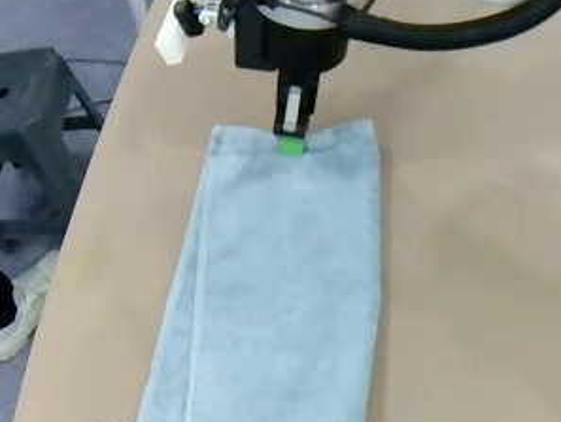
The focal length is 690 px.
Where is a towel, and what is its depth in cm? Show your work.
Pixel: (259, 381)
Edge pixels: (172, 291), (378, 319)
Size in the image = sqrt((378 - 172)^2 + (319 - 291)^2) = 208 px
Real size ≈ 18.0 cm
Depth = focal length * real size / size in the image = 690 * 18.0 / 208 = 59.7 cm
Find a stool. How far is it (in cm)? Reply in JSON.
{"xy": [8, 116], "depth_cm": 130.6}
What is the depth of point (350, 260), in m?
0.59
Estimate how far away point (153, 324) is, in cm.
57.0
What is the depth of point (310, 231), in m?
0.61
